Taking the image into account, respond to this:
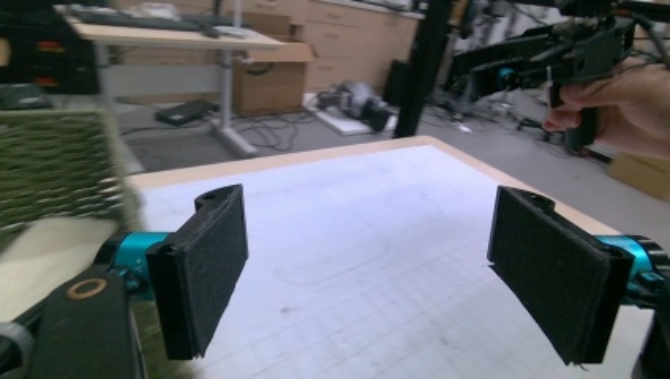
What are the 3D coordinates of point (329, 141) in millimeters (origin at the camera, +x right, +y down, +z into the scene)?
(-42, -343, 2435)

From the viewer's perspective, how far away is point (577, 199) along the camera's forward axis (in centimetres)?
230.1

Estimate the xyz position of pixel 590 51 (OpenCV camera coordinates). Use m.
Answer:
(0.194, -0.105, 0.259)

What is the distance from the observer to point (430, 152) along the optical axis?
714mm

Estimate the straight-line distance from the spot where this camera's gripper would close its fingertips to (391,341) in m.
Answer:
0.227

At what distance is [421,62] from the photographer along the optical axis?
1465mm

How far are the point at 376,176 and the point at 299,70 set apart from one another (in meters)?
2.252

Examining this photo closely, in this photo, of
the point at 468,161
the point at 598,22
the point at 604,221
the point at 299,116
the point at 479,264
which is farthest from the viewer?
the point at 299,116

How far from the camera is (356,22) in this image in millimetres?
3106

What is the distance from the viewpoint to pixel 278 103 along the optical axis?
2659 millimetres

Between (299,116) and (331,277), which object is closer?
(331,277)

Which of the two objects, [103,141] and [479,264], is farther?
[479,264]

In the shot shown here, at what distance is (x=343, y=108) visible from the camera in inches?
110.26

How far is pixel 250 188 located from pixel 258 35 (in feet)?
4.798

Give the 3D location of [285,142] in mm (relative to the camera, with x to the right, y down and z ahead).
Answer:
(-331, -310, 2271)

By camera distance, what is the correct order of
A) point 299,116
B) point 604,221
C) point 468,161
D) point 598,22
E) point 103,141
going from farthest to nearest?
point 299,116 > point 604,221 > point 468,161 > point 103,141 > point 598,22

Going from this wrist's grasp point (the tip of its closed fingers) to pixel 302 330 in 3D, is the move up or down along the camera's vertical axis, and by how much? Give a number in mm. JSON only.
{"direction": "down", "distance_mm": 114}

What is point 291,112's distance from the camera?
278.0 centimetres

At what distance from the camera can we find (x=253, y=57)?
2.329 m

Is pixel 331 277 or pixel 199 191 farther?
pixel 199 191

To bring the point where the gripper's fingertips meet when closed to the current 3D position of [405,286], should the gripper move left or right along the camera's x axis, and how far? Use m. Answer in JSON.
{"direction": "right", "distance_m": 0.064}

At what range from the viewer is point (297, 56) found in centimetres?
250.1

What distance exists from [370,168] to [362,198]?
0.341ft

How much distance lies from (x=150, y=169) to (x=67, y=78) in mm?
1204

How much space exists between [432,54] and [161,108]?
1896mm

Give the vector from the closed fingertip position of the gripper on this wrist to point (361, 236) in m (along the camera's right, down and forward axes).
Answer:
(0.022, 0.050, 0.310)

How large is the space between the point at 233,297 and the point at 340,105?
2.605 meters
